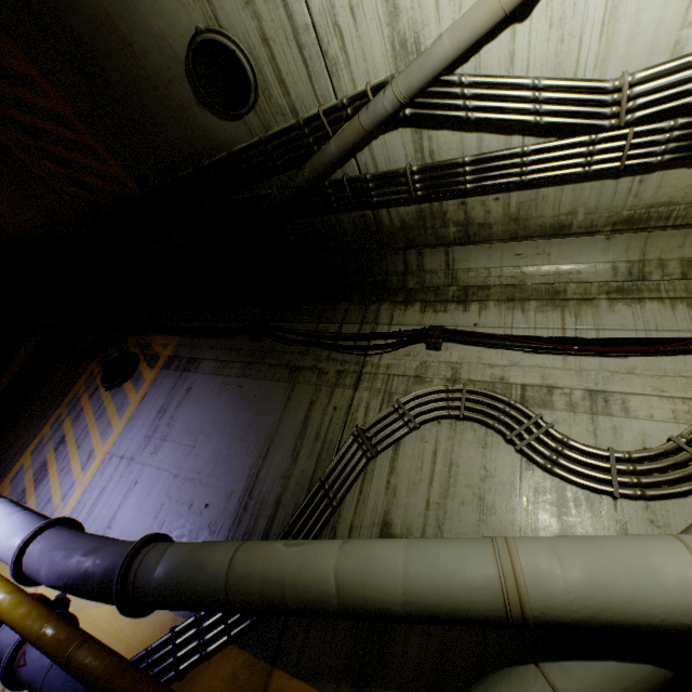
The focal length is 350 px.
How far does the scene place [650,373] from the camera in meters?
3.62

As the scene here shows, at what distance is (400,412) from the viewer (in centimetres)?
421

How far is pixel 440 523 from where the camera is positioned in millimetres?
3467

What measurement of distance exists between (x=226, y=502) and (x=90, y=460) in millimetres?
2915

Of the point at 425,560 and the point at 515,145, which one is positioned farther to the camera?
the point at 515,145

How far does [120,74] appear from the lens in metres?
4.30

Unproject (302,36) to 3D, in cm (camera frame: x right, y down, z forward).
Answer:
(-44, -311, 347)

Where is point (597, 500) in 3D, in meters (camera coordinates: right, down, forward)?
(2.30, 1.41, 3.16)

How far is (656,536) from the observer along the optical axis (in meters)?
2.10

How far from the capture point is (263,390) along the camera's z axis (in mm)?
5242

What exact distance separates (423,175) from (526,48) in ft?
4.70

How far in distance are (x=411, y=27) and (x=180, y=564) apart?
5.14 meters

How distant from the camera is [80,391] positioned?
6785 millimetres

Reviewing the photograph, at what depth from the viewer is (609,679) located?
81.4 inches

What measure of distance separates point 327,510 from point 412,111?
4.38 metres

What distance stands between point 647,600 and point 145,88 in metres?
6.71

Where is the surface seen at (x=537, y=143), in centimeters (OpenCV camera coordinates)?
(201, -212, 362)

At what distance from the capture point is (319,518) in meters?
3.84

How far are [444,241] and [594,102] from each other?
2.18m

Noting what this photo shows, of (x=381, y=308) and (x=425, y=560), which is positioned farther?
(x=381, y=308)

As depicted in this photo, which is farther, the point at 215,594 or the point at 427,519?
the point at 427,519

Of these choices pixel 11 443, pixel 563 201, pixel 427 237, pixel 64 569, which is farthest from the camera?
pixel 11 443

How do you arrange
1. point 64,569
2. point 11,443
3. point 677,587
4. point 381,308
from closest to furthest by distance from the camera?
1. point 677,587
2. point 64,569
3. point 381,308
4. point 11,443
